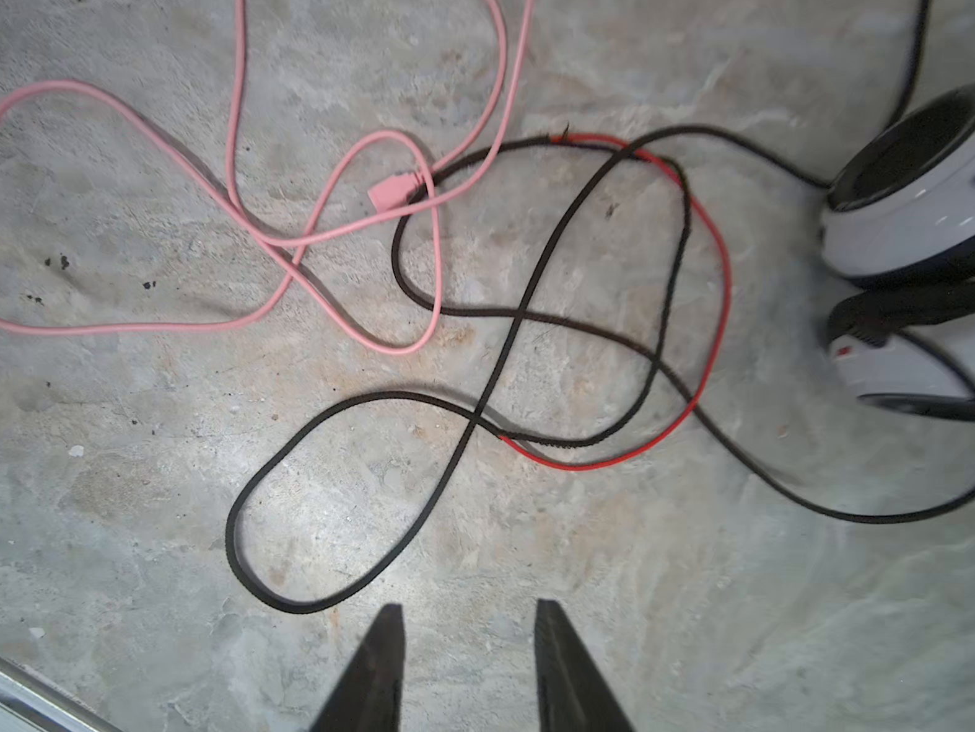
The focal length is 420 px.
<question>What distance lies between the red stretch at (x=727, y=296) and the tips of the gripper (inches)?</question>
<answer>10.3</answer>
